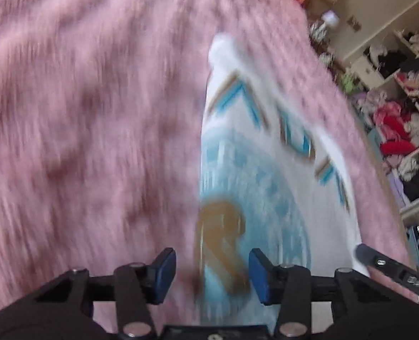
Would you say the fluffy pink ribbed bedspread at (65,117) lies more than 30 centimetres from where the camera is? No
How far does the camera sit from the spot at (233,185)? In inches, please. About 8.4 inches from the camera.
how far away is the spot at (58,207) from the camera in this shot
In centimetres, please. Depth: 15.7 centimetres.
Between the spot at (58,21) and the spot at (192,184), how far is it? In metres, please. 0.246 metres
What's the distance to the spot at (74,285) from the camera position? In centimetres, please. Maybe 7.8 centimetres.
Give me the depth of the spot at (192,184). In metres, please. It's roughly 0.239 metres from the lens.
